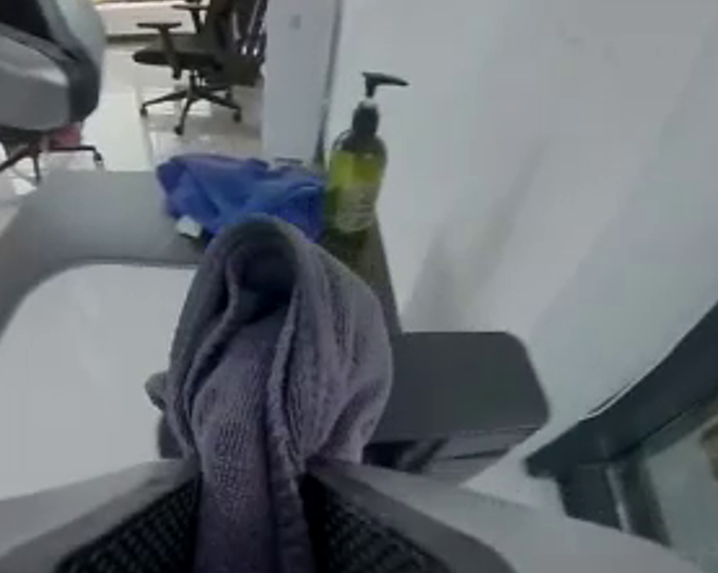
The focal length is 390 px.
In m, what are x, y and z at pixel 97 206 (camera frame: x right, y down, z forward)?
(-0.331, -0.104, 0.420)

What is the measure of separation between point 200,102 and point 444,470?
2753 millimetres

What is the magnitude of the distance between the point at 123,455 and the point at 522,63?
19.92 inches

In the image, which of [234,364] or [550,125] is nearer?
[234,364]

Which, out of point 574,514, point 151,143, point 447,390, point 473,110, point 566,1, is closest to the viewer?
point 447,390

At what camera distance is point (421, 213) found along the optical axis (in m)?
0.617

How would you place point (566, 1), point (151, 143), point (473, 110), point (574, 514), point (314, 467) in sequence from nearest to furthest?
point (314, 467) < point (566, 1) < point (473, 110) < point (574, 514) < point (151, 143)

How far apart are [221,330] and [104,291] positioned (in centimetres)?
33.1

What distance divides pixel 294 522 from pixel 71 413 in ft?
0.986

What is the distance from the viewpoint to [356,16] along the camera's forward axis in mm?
1144

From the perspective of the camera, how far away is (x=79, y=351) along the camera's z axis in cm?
30.8

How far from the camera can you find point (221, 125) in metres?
2.165

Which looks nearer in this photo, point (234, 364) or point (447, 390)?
point (234, 364)

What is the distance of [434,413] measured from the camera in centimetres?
13.0

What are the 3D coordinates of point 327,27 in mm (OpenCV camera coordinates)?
(-86, -1123, 1519)

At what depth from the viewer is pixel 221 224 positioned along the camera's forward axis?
39.7 centimetres

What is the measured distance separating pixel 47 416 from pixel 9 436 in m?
0.040

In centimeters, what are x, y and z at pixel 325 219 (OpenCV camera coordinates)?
(-3.7, -7.7, 44.8)

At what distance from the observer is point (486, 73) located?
423 millimetres

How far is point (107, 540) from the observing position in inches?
2.21

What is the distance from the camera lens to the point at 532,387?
0.144 m

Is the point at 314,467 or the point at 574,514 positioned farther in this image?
the point at 574,514

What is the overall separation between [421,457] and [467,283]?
347 millimetres
